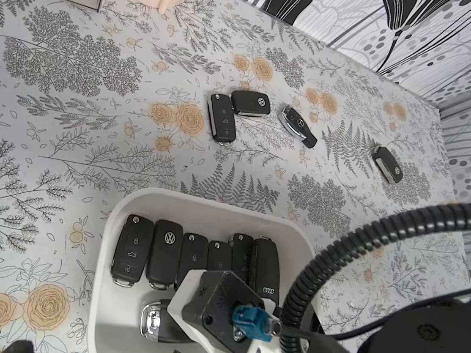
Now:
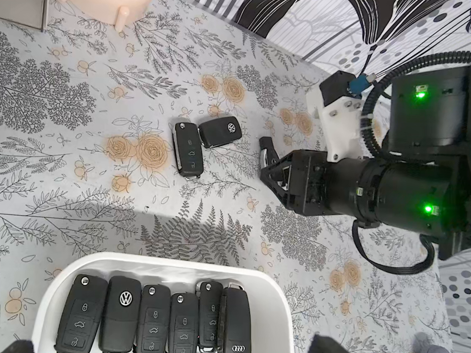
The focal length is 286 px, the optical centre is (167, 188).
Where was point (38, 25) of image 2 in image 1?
[95, 6]
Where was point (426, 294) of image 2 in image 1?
[452, 273]
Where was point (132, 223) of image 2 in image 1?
[172, 179]
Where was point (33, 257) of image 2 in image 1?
[91, 199]
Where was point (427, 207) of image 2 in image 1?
moved
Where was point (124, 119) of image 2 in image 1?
[166, 89]
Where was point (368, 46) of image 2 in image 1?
[393, 32]
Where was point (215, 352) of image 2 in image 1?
hidden
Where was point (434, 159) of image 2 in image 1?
moved
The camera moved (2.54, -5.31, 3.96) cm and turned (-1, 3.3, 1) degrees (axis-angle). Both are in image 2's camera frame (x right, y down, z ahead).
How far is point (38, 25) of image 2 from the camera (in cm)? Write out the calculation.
Same point in image 1: (95, 6)
Lens distortion: small, but non-square pixels can throw off triangulation
Depth by eye ~ 30.9 cm
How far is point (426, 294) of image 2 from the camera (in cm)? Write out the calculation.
Same point in image 1: (452, 273)
Lens distortion: small, but non-square pixels can throw off triangulation
Depth by eye ~ 53.3 cm
